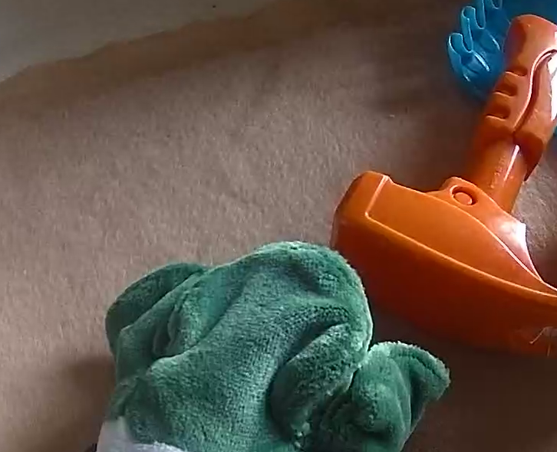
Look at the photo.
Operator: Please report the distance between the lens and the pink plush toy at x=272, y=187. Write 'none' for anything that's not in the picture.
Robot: none
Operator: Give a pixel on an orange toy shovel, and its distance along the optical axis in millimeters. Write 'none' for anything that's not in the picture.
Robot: x=450, y=247, 142 mm
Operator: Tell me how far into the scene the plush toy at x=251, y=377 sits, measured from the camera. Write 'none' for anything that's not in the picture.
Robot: Roughly 110 mm from the viewpoint.
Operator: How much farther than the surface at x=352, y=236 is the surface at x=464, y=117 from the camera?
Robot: 65 mm, approximately.
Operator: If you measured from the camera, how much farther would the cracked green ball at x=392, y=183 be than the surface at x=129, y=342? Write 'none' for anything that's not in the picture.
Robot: none
